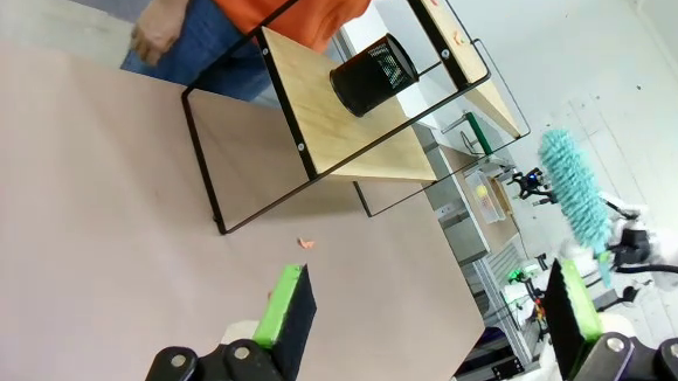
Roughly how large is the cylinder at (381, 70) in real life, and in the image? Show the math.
Actual span ≈ 11.2 cm
Endpoints: (339, 99), (406, 54)
Span in the image = √((406 - 339)² + (99 - 54)²) = 81 px
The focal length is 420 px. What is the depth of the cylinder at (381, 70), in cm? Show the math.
Depth = focal length × actual span / span in the image = 420 × 11.2 / 81 = 58.1 cm
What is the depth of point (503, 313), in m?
1.761
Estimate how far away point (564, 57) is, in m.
2.878
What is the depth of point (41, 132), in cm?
32.7
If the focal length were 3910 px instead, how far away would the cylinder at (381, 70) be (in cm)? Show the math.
Depth = focal length × actual span / span in the image = 3910 × 11.2 / 81 = 540.6 cm
